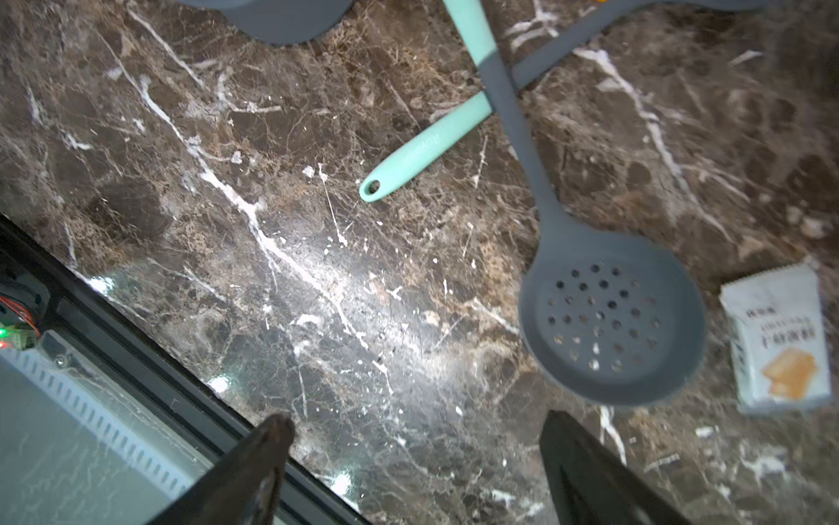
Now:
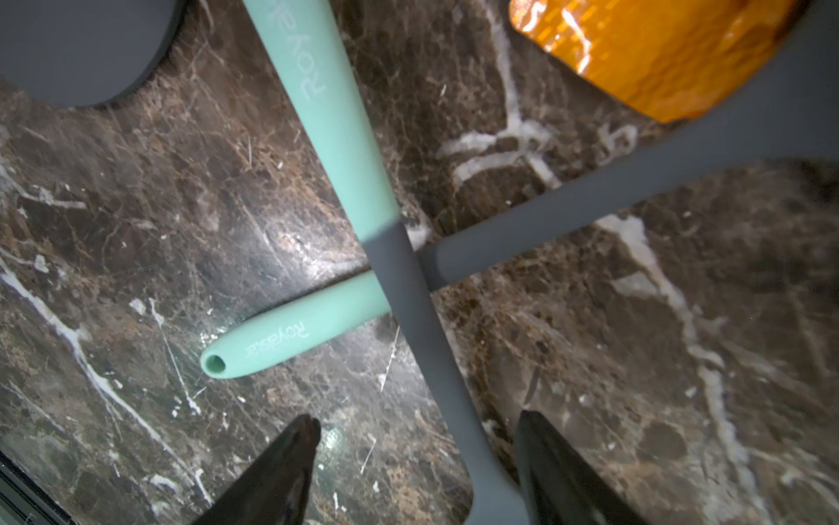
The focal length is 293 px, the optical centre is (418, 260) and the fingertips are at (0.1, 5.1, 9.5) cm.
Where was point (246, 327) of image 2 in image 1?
[395, 153]
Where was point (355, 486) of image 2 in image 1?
[459, 268]
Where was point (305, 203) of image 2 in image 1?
[429, 77]
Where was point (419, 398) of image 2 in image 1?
[499, 186]
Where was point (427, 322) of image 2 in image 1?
[516, 111]
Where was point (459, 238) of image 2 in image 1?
[523, 63]
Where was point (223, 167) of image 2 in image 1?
[379, 65]
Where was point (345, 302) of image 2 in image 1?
[464, 115]
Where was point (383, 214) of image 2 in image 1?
[490, 45]
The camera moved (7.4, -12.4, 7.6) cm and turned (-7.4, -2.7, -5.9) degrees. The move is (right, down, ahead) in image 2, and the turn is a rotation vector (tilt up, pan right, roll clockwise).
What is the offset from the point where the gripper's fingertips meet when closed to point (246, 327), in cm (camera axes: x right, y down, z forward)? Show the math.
Same point in image 1: (395, 153)
Lens distortion: small, but non-square pixels can throw off triangulation
Depth by eye ~ 12.1 cm
Right of the camera ~ -7.1 cm
Down from the camera ~ 2.6 cm
From the fingertips = (right, down, depth) - fingertips = (-7.1, 2.6, 12.1) - (0.1, 5.1, 9.5) = (-7.2, -2.5, 2.6) cm
Between the fingers? no
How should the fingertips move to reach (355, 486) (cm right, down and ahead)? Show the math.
Same point in image 1: (459, 268)
Lens distortion: small
Without the rotation = (459, 268) rotated by (7.4, 2.7, 5.9) degrees = (474, 235)
Disparity in y = 235 - 486 = -251 px
Pixels from centre = 235 - 260 = -25 px
Depth = (focal length * move down - pixels from centre * move ahead) / disparity = (293 * (-12.4) - (-25) * 7.6) / (-251) = (-3633.2 - (-190)) / (-251) = -3443.2 / (-251) = 13.7 cm
Right of the camera ~ -2.9 cm
Down from the camera ~ 9.8 cm
From the fingertips = (right, down, depth) - fingertips = (-2.9, 9.8, 13.7) - (0.1, 5.1, 9.5) = (-3.0, 4.7, 4.2) cm
Between the fingers? no
